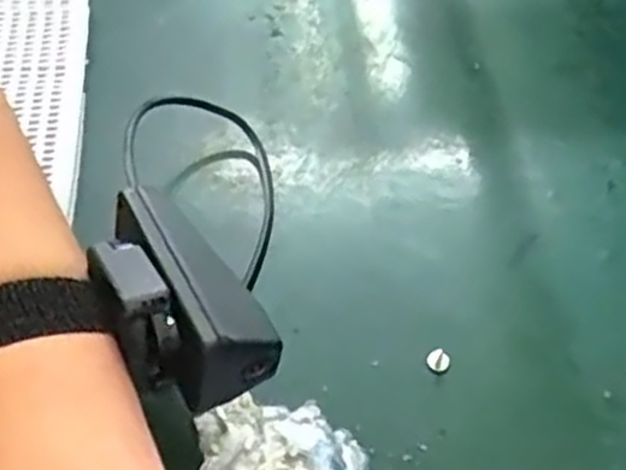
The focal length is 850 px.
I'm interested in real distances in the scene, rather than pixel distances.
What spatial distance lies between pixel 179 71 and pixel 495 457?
22.3cm

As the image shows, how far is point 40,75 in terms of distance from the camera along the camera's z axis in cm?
40.4

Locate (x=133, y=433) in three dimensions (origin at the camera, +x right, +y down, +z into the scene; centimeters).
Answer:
(-4.8, 5.2, 22.6)

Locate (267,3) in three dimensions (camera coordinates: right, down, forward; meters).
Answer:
(-0.024, -0.123, 0.454)

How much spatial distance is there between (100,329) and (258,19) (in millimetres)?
251

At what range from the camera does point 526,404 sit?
307mm

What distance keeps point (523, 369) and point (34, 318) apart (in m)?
0.182

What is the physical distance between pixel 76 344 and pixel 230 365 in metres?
0.044

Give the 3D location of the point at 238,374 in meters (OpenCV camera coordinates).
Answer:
(-0.022, 0.041, 0.254)

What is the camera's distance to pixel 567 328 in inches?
12.71

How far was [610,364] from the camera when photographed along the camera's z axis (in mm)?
309

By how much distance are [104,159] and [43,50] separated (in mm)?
79

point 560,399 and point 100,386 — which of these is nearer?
point 100,386

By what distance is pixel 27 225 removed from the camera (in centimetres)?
26.5

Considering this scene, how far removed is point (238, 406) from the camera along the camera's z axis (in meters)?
0.298

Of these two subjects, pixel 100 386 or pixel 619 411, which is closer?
pixel 100 386

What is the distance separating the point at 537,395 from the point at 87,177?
0.212 metres

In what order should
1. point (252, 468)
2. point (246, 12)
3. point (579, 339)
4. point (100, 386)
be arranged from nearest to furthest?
point (100, 386)
point (252, 468)
point (579, 339)
point (246, 12)

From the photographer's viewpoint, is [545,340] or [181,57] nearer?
[545,340]

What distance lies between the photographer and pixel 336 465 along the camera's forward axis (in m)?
0.283

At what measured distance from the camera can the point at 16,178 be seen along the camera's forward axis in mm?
279

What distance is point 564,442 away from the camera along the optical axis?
296mm

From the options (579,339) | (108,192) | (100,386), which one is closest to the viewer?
(100,386)
